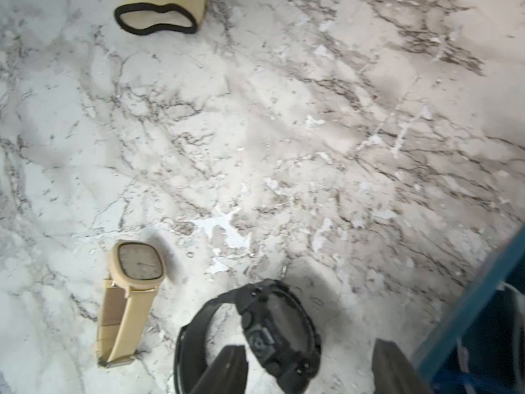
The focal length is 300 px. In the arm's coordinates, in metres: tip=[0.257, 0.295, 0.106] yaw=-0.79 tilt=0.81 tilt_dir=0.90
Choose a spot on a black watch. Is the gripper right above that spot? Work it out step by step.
Black watch: at (281, 336)
Where the gripper would land: (317, 337)
Error right in the image: about -0.015 m
Error up in the image: about 0.003 m
Image right, in the arm's axes = (cos(yaw), sin(yaw)) = (cos(-0.79), sin(-0.79)) = (0.704, -0.710)
Image up, in the arm's axes = (-sin(yaw), cos(yaw)) = (0.710, 0.704)
Move = error right * image right + error up * image up = -0.015 * (0.704, -0.710) + 0.003 * (0.710, 0.704) = (-0.008, 0.013) m
Goal = tip + move = (0.257, 0.295) + (-0.008, 0.013) = (0.249, 0.308) m
Length of the move = sqrt((-0.008)^2 + 0.013^2) = 0.015 m
Lined up (within 0.02 m)? 0.015 < 0.02, so yes
